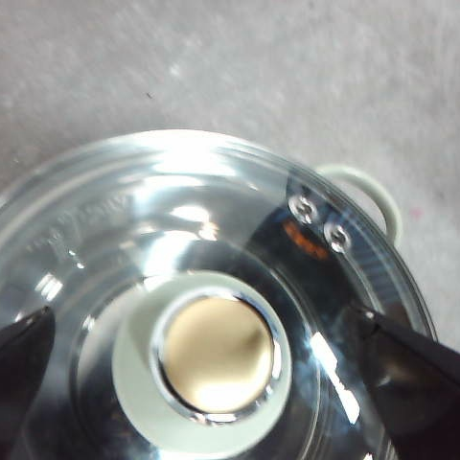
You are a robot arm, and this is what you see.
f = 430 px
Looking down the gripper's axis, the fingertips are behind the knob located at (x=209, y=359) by 10 mm.
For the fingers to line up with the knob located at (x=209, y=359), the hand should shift 3 mm right.
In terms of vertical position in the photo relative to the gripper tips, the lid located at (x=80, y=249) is further up.
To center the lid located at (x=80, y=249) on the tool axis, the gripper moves 70 mm left and 27 mm down.
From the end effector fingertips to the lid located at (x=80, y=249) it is 139 mm.
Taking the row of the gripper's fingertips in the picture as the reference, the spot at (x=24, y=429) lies below it.
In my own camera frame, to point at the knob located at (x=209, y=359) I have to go down.
